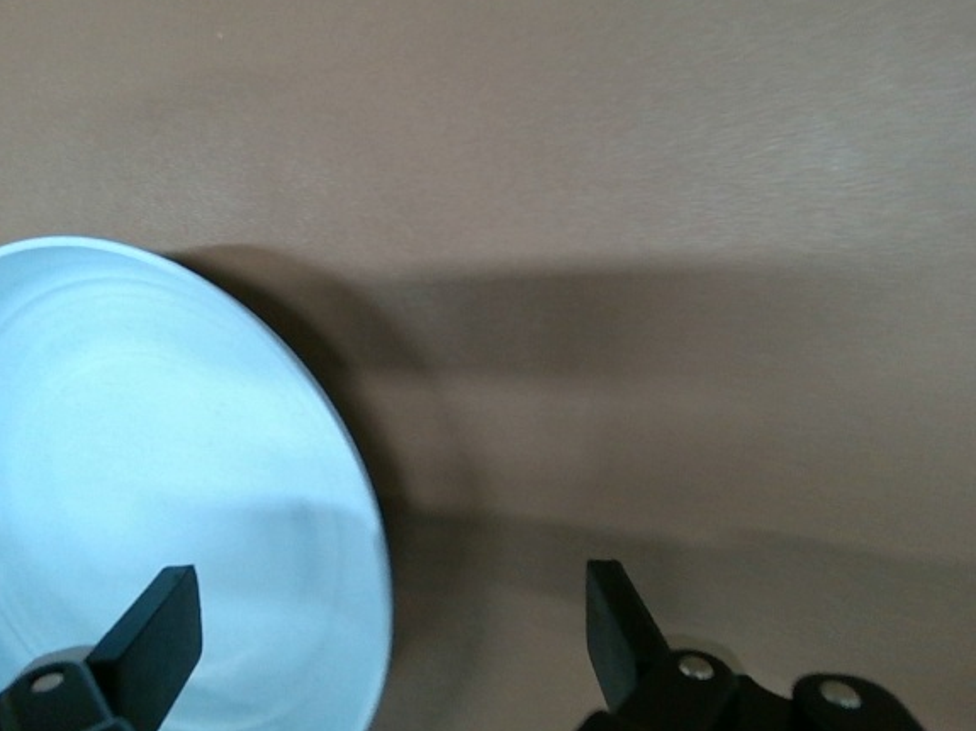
Tell me the horizontal and vertical moves to align the end effector with the light blue plate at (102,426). Round it. Answer in a sentence.
Answer:
11 cm to the left and 2 cm up should do it.
Please estimate how far the light blue plate lies ahead of the gripper tips along its pointing axis. Round it. Tell me briefly.
Answer:
7 cm from the fingertips.
